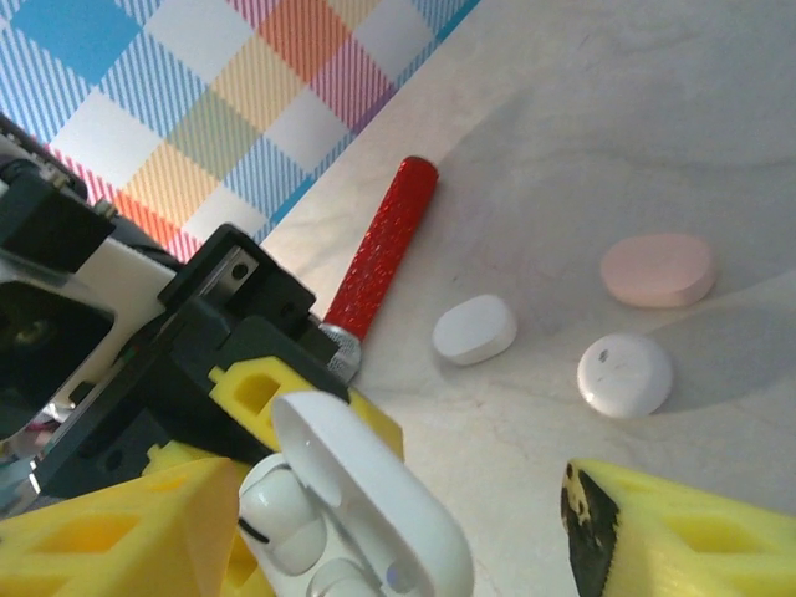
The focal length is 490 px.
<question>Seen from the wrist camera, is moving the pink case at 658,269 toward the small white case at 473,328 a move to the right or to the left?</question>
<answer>Left.</answer>
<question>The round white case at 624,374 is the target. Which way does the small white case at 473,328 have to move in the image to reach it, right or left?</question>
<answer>Right.</answer>
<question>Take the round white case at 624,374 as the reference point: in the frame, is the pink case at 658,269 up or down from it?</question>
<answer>Up.</answer>
